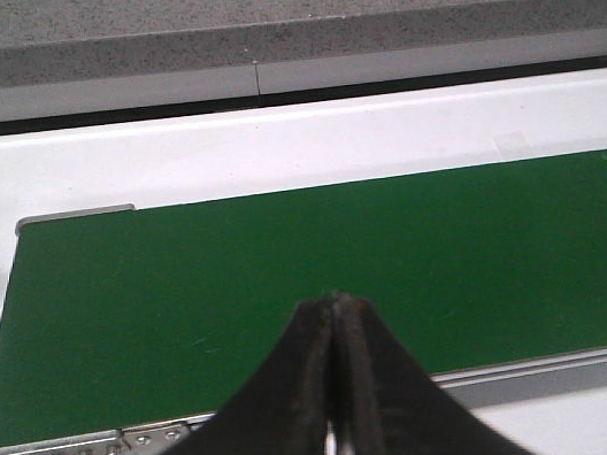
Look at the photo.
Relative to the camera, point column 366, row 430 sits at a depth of 0.067 meters.
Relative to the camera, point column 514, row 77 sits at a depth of 0.580 meters.
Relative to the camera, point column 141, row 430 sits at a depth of 0.315 meters.
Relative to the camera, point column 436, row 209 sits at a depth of 0.396 meters.
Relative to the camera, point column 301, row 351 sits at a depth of 0.089 meters.
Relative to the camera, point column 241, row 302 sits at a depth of 0.359 meters.
